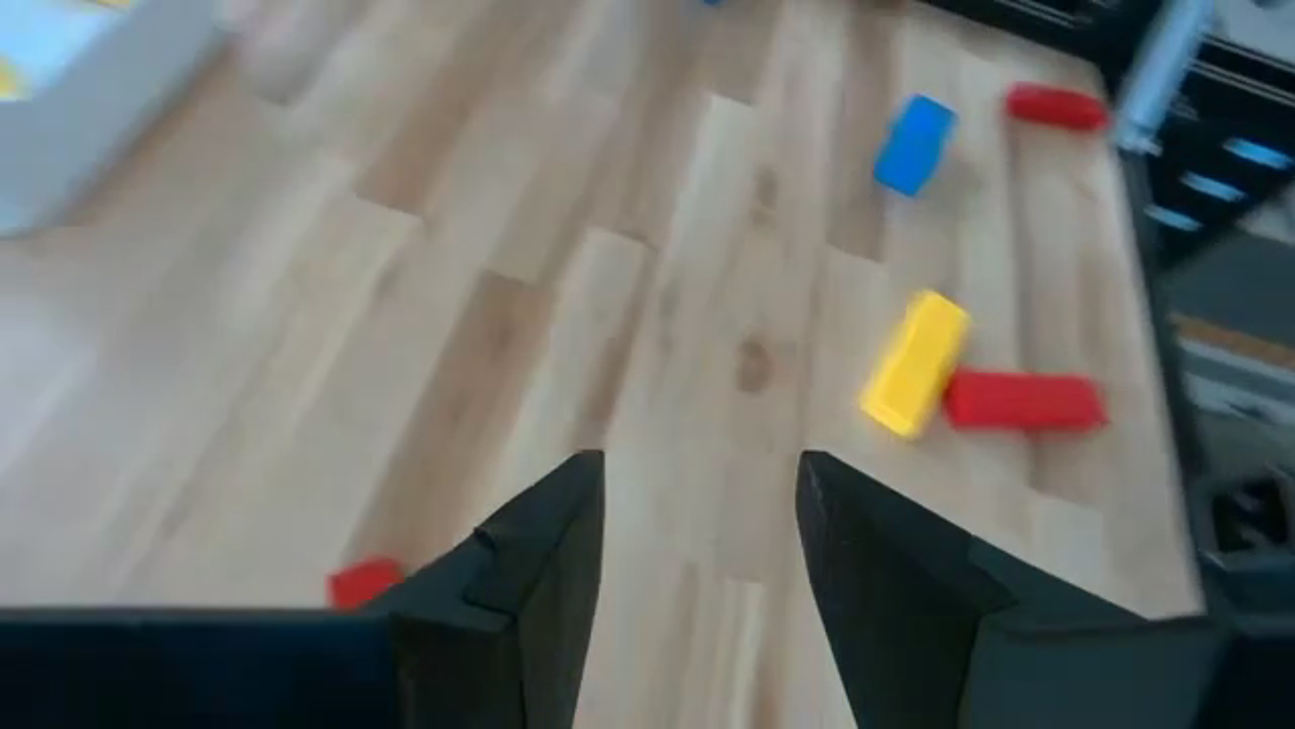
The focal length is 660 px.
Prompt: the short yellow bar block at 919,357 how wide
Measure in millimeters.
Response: Looks like 35 millimeters.

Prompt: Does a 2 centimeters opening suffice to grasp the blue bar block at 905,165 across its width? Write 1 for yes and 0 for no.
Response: 0

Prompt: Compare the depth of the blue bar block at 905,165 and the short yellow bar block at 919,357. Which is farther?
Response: The blue bar block is deeper.

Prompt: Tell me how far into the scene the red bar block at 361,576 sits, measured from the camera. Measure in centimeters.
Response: Estimated at 25 centimeters.

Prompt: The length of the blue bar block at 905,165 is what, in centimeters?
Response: It's about 7 centimeters long.

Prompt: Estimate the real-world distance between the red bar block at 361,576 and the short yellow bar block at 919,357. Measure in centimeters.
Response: roughly 29 centimeters

